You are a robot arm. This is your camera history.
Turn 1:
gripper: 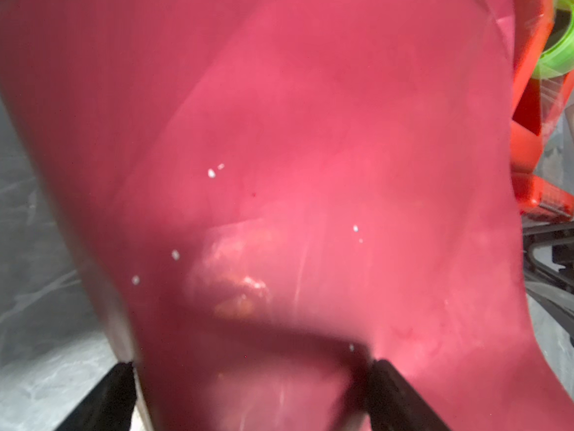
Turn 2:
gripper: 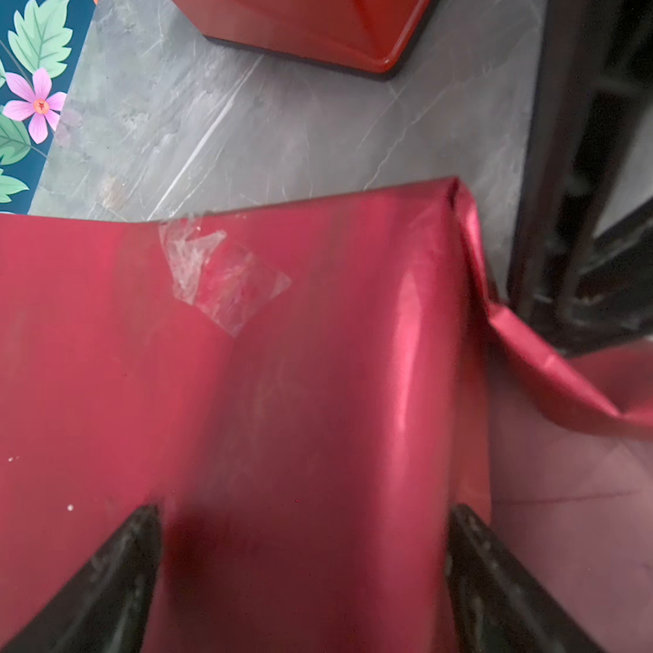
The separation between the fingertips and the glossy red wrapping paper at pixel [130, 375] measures 62 millimeters.
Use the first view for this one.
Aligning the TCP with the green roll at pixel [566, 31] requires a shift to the right.
